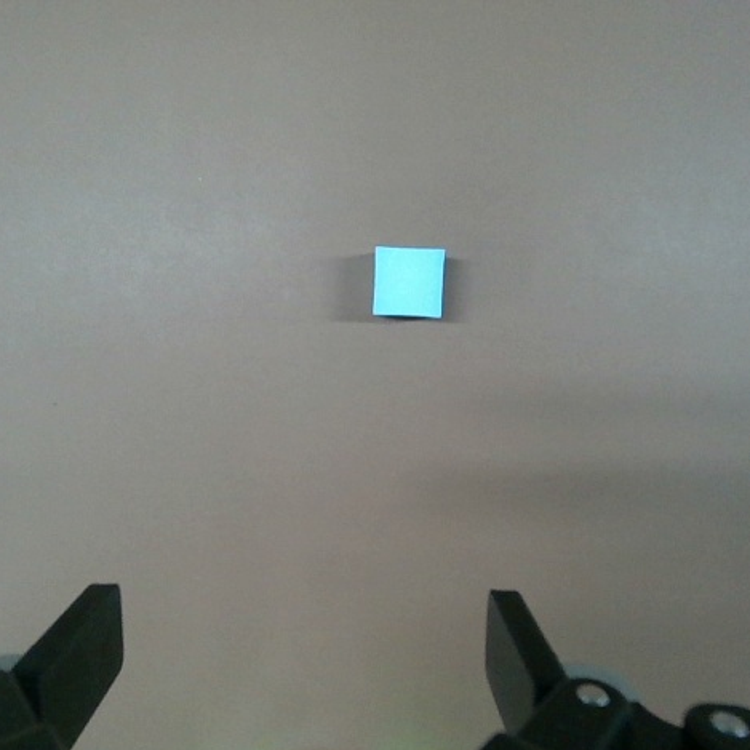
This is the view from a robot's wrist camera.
From where the picture was taken, the blue block at (408, 272) is about 54.8 centimeters away.
With respect to the fingers, the blue block at (408, 272) is located on the right.
In the wrist view, the vertical jog that puts the tool tip in line with the blue block at (408, 272) is 13.2 centimeters up.
